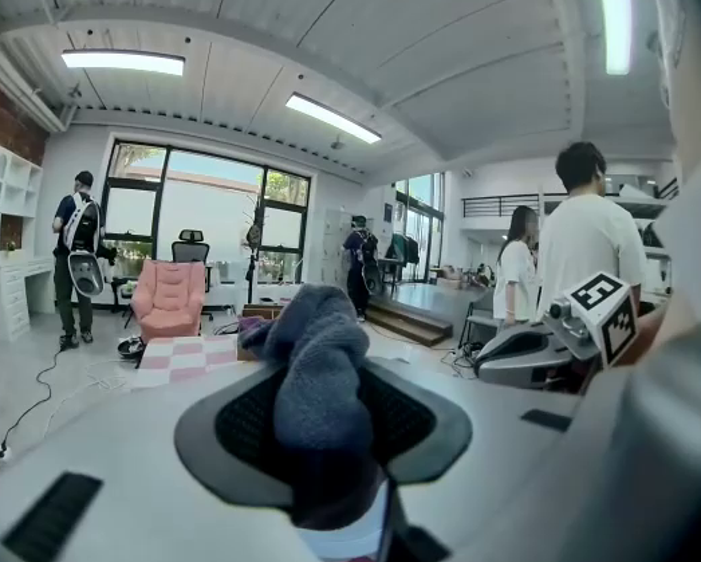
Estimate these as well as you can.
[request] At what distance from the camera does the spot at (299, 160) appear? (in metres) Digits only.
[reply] 3.15
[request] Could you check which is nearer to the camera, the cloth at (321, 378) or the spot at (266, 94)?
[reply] cloth at (321, 378)
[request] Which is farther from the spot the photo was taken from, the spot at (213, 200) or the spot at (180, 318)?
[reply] spot at (213, 200)
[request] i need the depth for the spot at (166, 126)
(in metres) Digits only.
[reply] 1.65
